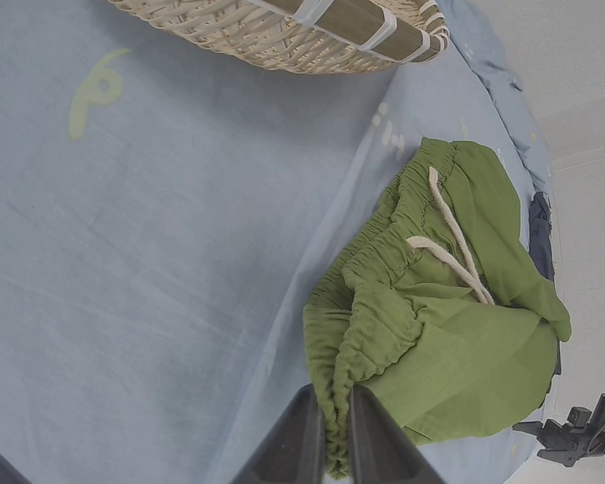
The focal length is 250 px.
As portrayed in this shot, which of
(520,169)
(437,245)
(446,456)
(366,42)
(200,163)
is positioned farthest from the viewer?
(520,169)

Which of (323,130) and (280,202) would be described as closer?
(280,202)

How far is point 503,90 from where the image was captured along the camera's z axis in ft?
1.564

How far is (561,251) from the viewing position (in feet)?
2.398

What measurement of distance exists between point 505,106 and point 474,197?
24.63 inches

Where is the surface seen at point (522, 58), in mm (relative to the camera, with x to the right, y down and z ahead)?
(1233, -1114, 916)

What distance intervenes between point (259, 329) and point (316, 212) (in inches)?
2.78

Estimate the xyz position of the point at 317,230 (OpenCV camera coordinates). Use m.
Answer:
(0.008, -0.007, 0.141)

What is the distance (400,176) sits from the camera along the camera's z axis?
166mm

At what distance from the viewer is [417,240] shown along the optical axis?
145mm

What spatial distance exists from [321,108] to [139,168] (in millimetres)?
116

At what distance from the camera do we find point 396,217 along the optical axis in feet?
0.494

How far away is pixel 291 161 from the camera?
139mm

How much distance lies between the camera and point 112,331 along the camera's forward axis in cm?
8.3

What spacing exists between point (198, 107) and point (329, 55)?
0.069 m

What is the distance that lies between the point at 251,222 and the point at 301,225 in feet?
0.092

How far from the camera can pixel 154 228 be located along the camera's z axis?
0.324 ft

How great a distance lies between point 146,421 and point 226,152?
12.7 centimetres

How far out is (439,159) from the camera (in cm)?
16.9

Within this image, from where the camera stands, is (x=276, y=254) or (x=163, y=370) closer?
(x=163, y=370)

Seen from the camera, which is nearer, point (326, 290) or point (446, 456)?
point (326, 290)

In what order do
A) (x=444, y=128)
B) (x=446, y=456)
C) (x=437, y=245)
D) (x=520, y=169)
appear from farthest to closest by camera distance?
(x=520, y=169) → (x=444, y=128) → (x=446, y=456) → (x=437, y=245)

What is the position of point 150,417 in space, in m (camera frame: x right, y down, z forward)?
(-0.066, 0.070, 0.081)
